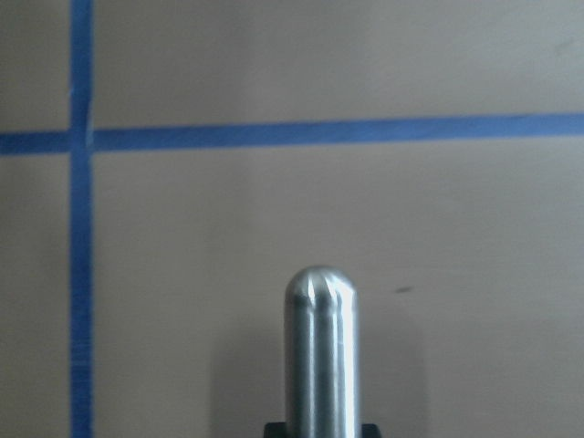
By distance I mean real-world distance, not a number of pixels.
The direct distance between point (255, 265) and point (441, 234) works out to 7.9cm.
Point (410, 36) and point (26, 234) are 18.2cm apart.
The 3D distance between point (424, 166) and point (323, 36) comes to 7.0cm.
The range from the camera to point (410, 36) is 18.0cm.
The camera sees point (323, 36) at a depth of 18.0cm.
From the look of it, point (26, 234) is 17.8cm from the camera.
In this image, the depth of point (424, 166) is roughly 17.9cm.
